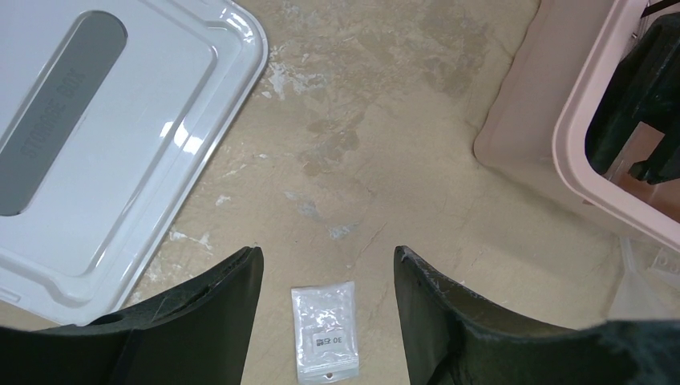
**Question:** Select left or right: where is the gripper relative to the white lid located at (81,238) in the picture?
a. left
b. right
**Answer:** b. right

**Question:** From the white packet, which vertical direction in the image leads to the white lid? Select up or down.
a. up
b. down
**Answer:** a. up

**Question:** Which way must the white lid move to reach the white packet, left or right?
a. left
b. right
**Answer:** b. right

